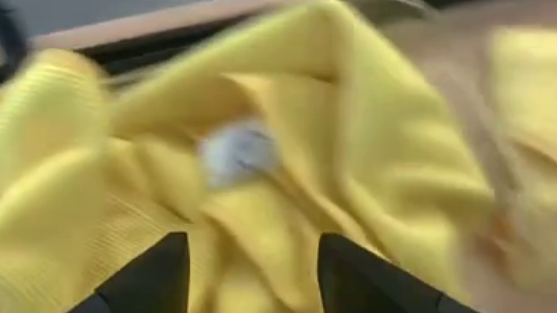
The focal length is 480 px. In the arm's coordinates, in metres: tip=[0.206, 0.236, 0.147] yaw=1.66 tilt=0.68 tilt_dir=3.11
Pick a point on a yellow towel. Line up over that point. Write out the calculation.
Yellow towel: pixel (266, 100)
Where the gripper would land: (209, 302)
Gap right in the picture ≈ 0.020 m
Gap up in the picture ≈ 0.084 m
Picture right, in the arm's axes = (cos(yaw), sin(yaw)) = (cos(1.66), sin(1.66)) = (-0.089, 0.996)
Picture up, in the arm's axes = (-sin(yaw), cos(yaw)) = (-0.996, -0.089)
Move = gap right × picture right + gap up × picture up = 0.020 × (-0.089, 0.996) + 0.084 × (-0.996, -0.089) = (-0.085, 0.012) m
Goal = tip + move = (0.206, 0.236) + (-0.085, 0.012) = (0.121, 0.248) m
Length of the move = √((-0.085)² + 0.012²) = 0.086 m
Already lined up (within 0.02 m)? 0.086 ≥ 0.02, so no
